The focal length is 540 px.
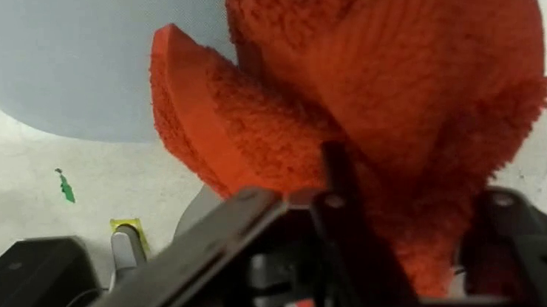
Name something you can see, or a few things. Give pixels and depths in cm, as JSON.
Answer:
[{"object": "orange cloth", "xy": [415, 55], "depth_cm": 14.6}, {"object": "blue-grey seat", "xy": [46, 55], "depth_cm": 70.1}]

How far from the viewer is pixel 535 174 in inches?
43.17

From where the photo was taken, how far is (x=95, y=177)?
1371 millimetres

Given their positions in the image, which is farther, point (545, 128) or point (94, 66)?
point (545, 128)

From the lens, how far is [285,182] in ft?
0.547

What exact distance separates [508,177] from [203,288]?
3.721ft

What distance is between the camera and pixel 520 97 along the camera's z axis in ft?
0.484

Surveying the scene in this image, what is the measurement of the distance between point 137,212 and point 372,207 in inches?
51.75

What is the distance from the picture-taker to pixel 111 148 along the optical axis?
1.322 meters

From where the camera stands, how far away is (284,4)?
0.513ft

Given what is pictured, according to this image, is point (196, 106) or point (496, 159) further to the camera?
point (196, 106)

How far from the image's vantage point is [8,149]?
1.402 meters

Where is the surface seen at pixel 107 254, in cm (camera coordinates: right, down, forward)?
(-43.6, 26.5, 146.9)

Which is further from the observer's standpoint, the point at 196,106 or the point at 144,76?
the point at 144,76

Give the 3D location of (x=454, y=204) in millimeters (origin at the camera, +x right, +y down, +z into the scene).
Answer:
(42, 12, 125)

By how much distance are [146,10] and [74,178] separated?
0.852 metres

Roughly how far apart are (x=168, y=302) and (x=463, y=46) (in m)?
0.104

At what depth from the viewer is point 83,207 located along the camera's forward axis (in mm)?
1422
